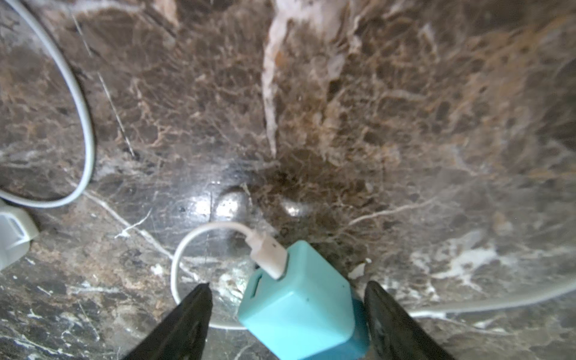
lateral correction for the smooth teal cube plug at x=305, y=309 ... 0.6 cm right
